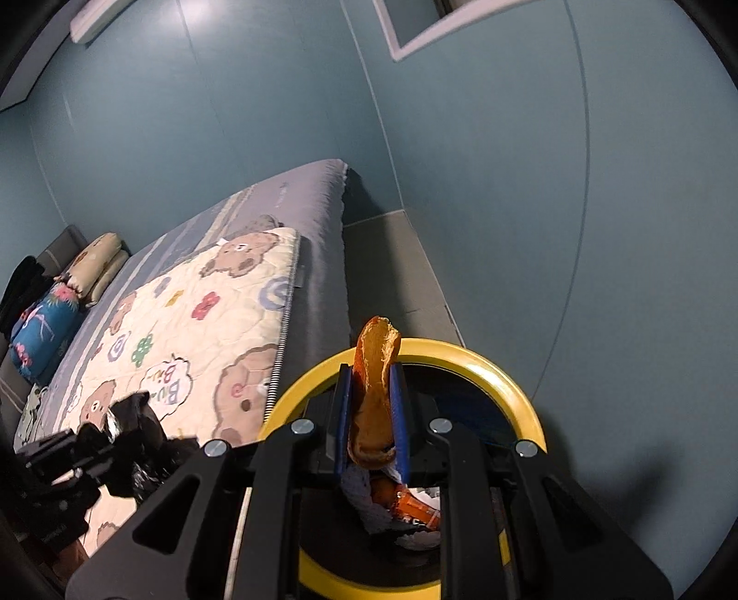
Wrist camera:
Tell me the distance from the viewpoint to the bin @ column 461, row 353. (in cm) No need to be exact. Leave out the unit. 27
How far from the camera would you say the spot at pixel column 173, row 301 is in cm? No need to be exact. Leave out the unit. 61
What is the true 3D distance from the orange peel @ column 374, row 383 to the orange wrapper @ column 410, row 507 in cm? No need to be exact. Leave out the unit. 34
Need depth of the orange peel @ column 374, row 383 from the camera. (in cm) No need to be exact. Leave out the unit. 12
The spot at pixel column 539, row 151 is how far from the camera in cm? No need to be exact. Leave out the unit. 21
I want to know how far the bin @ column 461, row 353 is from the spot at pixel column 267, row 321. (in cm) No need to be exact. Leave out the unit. 32
